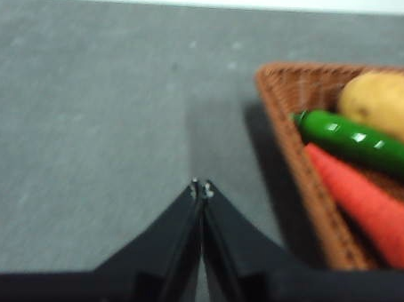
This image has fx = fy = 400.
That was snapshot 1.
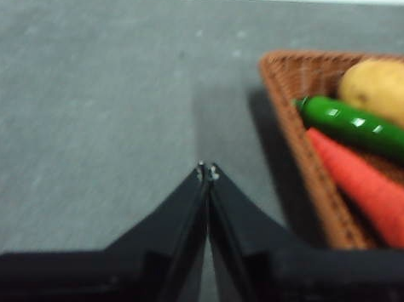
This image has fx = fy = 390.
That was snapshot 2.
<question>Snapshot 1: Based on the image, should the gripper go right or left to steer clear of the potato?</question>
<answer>left</answer>
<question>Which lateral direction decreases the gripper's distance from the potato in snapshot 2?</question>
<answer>right</answer>
